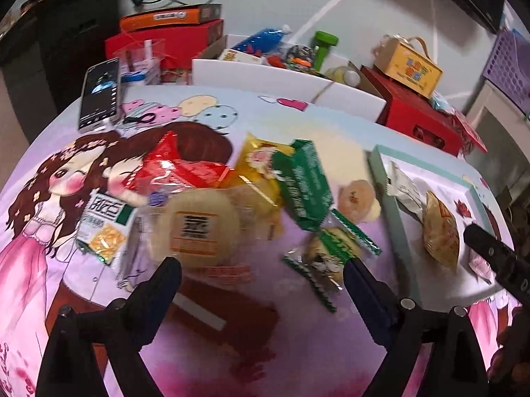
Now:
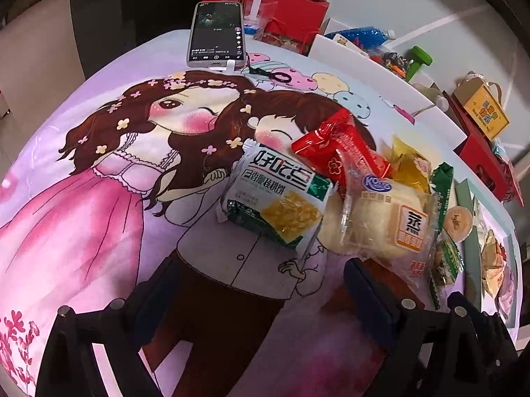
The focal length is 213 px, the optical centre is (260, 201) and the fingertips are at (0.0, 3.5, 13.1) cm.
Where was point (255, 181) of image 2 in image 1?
[88, 222]
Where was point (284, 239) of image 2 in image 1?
[107, 261]
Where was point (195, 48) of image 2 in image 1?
[83, 115]
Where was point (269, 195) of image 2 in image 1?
[95, 230]
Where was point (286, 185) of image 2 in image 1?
[104, 219]
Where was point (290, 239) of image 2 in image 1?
[109, 260]
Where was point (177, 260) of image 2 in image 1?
[63, 286]
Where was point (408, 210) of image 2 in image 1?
[184, 215]
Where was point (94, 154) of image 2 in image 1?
[23, 222]
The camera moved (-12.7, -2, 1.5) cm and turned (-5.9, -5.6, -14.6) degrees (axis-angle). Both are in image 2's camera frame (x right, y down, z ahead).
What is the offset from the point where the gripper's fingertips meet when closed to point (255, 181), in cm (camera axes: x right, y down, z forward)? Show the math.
Same point in image 1: (88, 222)
Lens distortion: too large to triangulate
Depth by eye: about 13.4 cm
Right of the camera = (x - centre x) * depth / focal length = (255 - 260) * 13.4 / 213 = -0.3 cm
Down from the camera = (y - centre y) * depth / focal length = (181 - 201) * 13.4 / 213 = -1.3 cm
From the fingertips = (right, down, depth) - fingertips = (-0.3, -1.3, 13.4) - (0.0, 3.5, 13.1) = (-0.3, -4.8, 0.3) cm
Would closing now pinch that exact spot? no
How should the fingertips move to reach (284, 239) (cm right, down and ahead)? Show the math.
Same point in image 1: (107, 261)
Lens distortion: too large to triangulate
Depth by eye: about 12.6 cm
Right of the camera = (x - centre x) * depth / focal length = (284 - 260) * 12.6 / 213 = 1.4 cm
Down from the camera = (y - centre y) * depth / focal length = (239 - 201) * 12.6 / 213 = 2.2 cm
From the fingertips = (right, down, depth) - fingertips = (1.4, 2.2, 12.6) - (0.0, 3.5, 13.1) = (1.4, -1.3, -0.5) cm
Would closing now pinch that exact spot? maybe
